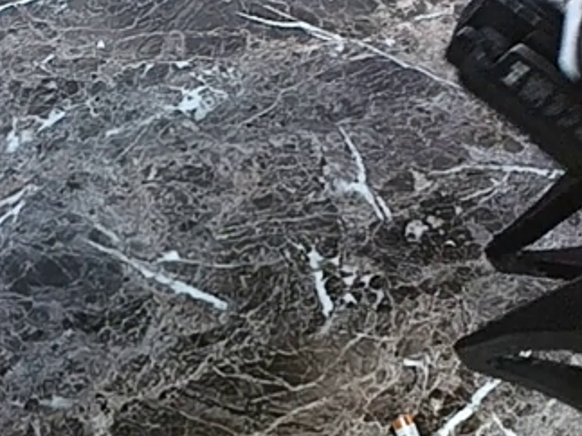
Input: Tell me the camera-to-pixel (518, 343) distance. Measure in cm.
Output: 19.3cm
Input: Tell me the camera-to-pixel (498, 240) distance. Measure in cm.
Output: 24.8cm
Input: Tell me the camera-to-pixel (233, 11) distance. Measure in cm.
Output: 44.0cm
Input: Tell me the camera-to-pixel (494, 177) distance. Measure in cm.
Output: 39.8cm
